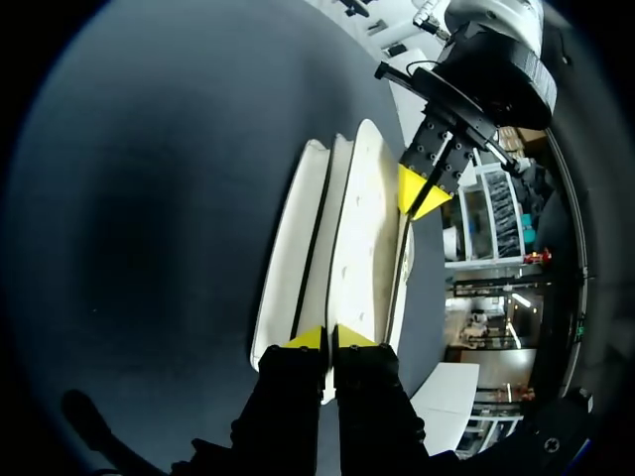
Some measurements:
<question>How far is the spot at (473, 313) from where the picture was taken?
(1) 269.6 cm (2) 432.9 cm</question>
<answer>(1)</answer>
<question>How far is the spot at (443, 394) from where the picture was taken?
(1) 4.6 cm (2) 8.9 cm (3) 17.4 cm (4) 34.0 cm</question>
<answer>(4)</answer>
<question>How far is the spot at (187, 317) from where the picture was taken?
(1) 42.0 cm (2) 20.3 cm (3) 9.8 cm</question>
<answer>(3)</answer>
